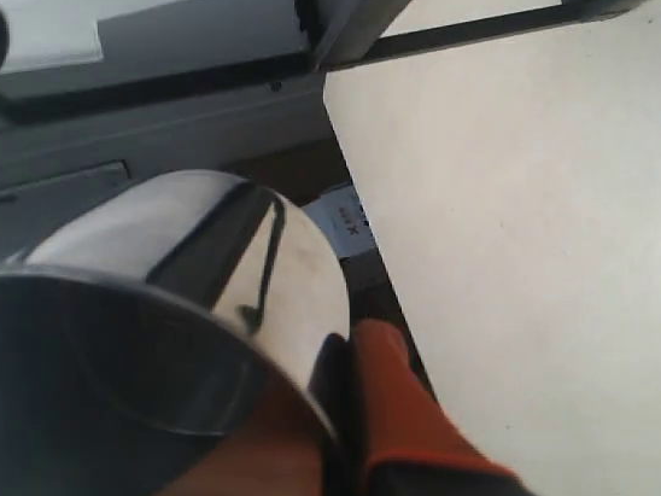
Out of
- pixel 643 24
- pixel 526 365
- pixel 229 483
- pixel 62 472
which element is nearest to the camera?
pixel 229 483

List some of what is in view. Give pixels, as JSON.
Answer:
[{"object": "mug", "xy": [145, 297]}]

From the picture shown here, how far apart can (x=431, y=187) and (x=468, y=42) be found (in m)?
0.368

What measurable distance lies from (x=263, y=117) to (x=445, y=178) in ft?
4.424

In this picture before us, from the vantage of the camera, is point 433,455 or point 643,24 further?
point 643,24

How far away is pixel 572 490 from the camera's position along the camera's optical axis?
1.852 feet

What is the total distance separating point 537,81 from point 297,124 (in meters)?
1.595

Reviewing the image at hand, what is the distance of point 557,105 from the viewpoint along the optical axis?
15.88 inches

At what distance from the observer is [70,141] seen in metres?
1.725

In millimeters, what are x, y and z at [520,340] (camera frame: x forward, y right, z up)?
(571, 181, -88)

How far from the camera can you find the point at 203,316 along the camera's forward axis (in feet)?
0.273

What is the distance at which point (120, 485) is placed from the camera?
0.138 metres

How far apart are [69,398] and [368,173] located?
2.561ft

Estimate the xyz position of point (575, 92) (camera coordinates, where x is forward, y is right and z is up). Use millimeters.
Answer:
(381, 161, 102)

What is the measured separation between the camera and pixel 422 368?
3.084 feet

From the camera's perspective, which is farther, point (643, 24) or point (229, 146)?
point (229, 146)

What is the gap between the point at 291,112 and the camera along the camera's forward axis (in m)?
1.896

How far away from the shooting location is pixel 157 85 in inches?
10.79
